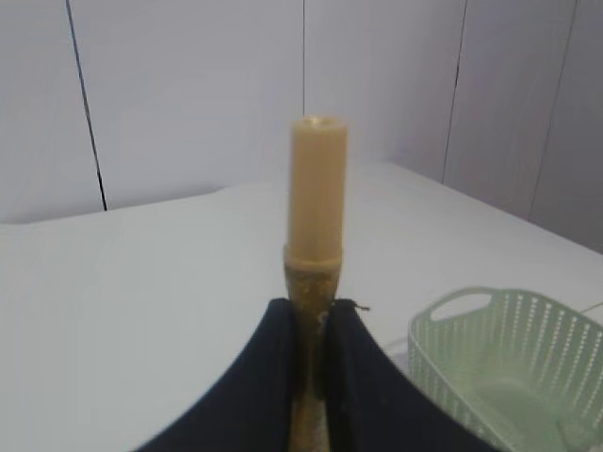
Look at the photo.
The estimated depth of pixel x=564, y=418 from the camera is 40 centimetres.
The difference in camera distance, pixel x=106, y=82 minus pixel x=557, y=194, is -49 centimetres.
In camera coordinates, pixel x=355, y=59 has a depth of 96 centimetres.
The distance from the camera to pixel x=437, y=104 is 109 centimetres.
